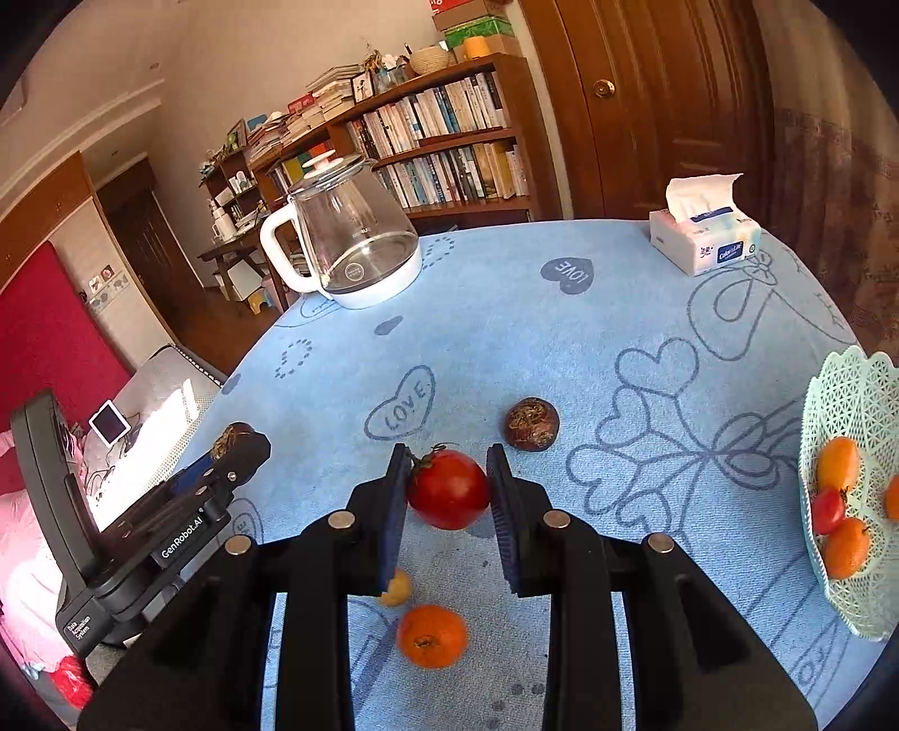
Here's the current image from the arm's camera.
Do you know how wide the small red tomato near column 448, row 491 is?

27 millimeters

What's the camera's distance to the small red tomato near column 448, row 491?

109 millimeters

